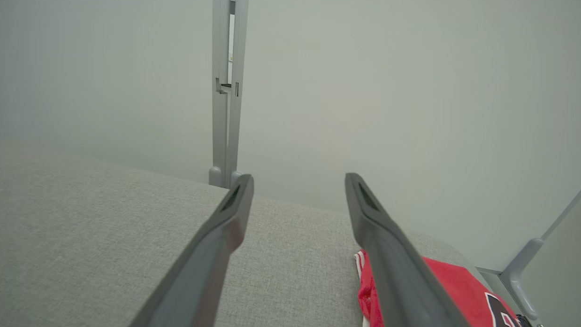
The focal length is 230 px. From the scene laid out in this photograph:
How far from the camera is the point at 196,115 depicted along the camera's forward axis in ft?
2.134

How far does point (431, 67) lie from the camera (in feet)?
1.701

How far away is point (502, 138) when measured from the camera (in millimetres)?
563

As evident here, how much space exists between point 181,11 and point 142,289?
59.0 cm

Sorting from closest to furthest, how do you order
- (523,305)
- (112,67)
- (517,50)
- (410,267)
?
(410,267) < (517,50) < (112,67) < (523,305)

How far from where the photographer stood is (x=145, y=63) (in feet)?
1.984

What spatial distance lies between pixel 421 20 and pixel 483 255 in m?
0.727

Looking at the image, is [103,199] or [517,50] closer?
[103,199]

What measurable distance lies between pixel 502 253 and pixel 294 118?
0.775 m

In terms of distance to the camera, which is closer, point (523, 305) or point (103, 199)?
point (103, 199)

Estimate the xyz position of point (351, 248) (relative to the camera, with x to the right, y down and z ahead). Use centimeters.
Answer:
(9.0, 12.4, 33.8)

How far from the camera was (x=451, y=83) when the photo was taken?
52.7cm

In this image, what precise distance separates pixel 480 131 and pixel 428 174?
159 mm

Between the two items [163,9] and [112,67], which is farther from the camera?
[112,67]

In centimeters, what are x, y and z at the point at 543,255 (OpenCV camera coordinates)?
(75.9, 27.7, 65.7)

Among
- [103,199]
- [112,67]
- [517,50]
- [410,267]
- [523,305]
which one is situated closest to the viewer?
[410,267]

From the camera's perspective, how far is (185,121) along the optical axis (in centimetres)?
66.3

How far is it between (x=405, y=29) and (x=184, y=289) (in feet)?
1.999

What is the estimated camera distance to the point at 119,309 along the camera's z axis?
0.207 m

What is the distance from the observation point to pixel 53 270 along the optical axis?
0.223m

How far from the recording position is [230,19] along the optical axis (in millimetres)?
540

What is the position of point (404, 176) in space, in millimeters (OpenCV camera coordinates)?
(317, 36, 642)

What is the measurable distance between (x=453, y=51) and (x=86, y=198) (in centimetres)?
73.9
